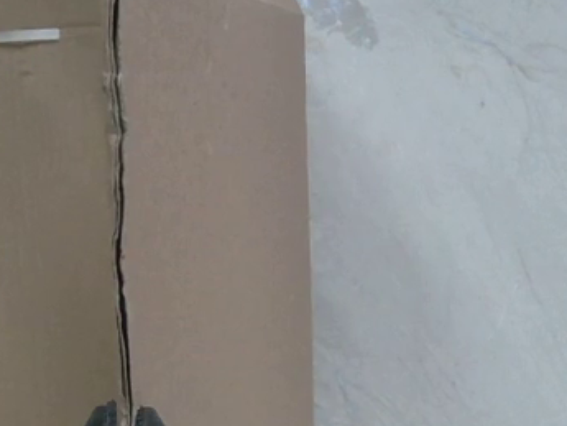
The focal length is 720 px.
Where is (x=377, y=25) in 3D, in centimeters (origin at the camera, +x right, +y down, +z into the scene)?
(5.8, -12.3, 50.6)

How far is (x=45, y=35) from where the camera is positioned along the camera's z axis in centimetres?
31.3

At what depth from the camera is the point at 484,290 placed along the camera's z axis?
45.9 cm

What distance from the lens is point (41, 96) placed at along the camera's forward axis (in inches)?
12.47

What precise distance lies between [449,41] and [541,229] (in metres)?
0.14

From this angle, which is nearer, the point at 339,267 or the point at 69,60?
the point at 69,60

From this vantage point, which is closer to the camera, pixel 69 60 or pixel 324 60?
pixel 69 60

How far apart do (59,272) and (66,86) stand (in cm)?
8.7

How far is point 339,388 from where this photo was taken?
0.41 m

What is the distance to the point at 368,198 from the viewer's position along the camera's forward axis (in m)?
0.46

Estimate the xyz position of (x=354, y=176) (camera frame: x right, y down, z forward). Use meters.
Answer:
(0.041, -0.022, 0.462)

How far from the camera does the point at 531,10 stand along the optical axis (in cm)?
54.4

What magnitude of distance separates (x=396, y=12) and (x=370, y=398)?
10.21 inches

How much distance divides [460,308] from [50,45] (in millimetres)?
282

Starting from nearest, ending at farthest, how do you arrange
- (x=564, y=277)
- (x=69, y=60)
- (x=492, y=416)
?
(x=69, y=60) → (x=492, y=416) → (x=564, y=277)

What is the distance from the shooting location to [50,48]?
0.32 metres

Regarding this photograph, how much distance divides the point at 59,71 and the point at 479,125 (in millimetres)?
288

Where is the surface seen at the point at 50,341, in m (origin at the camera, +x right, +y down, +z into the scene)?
(-0.113, 0.062, 0.329)

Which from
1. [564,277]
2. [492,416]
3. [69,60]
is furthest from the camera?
[564,277]

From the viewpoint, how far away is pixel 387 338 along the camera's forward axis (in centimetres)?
43.1

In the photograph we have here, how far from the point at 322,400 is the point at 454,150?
0.18 meters

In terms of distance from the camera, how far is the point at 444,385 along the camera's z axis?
1.413ft
